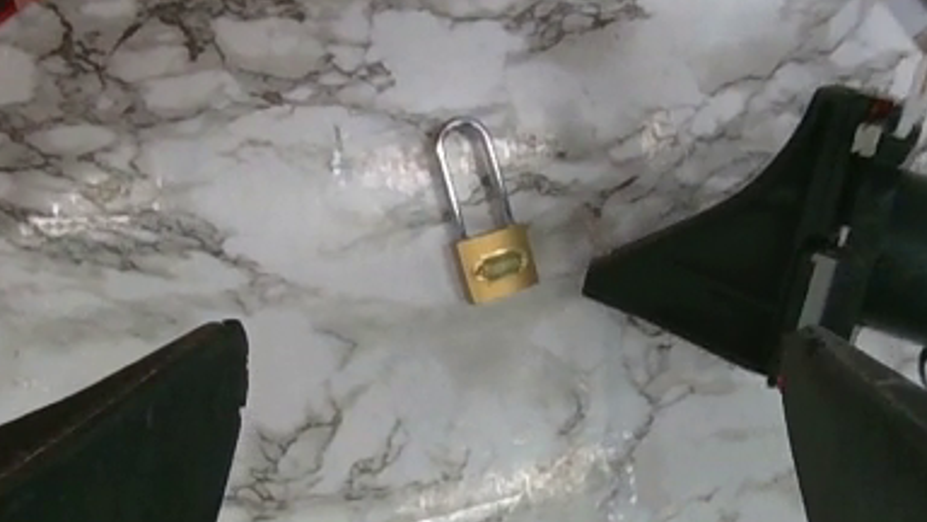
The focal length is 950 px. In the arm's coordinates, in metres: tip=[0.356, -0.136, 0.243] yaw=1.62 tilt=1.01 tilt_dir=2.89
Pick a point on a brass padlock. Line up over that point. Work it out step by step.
Brass padlock: at (493, 259)
Spot straight below the gripper: (278, 312)
Error right in the picture ≈ 0.082 m
Error up in the picture ≈ 0.020 m
Picture right, in the arm's axes = (cos(yaw), sin(yaw)) = (cos(1.62), sin(1.62)) = (-0.049, 0.999)
Picture up, in the arm's axes = (-sin(yaw), cos(yaw)) = (-0.999, -0.049)
Move = error right × picture right + error up × picture up = 0.082 × (-0.049, 0.999) + 0.020 × (-0.999, -0.049) = (-0.024, 0.081) m
New position = tip + move = (0.356, -0.136) + (-0.024, 0.081) = (0.332, -0.055) m
Distance to move = √((-0.024)² + 0.081²) = 0.084 m
Lined up before the move (within 0.02 m)? 0.084 ≥ 0.02, so no
